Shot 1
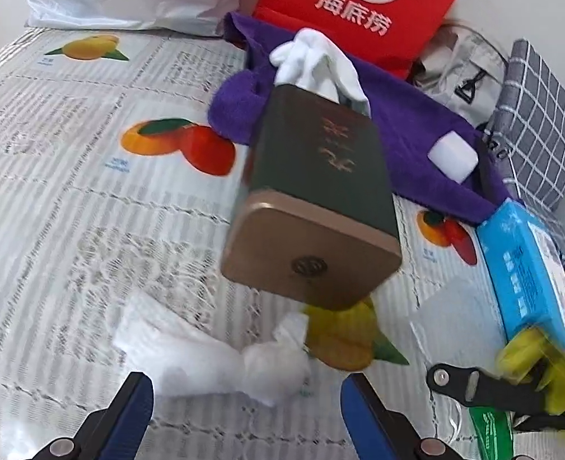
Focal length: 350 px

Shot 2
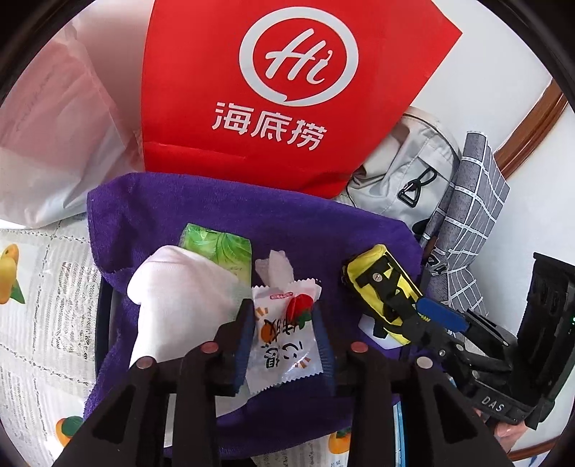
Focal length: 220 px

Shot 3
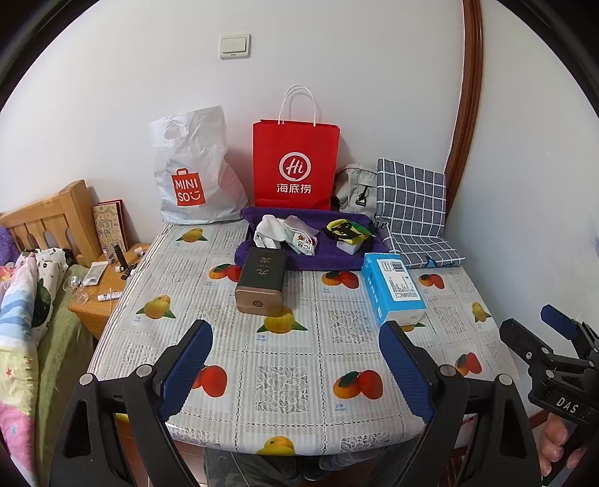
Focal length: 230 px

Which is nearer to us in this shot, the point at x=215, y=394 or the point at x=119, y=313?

The point at x=215, y=394

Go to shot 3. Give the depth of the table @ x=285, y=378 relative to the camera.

0.318 meters

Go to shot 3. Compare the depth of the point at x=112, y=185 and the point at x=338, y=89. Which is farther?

The point at x=112, y=185

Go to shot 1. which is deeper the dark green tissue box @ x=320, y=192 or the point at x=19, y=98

The point at x=19, y=98

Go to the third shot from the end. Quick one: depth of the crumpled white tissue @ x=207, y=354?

0.140 meters

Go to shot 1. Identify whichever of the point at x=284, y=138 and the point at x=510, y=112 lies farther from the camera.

The point at x=510, y=112

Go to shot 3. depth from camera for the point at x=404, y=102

0.562 meters

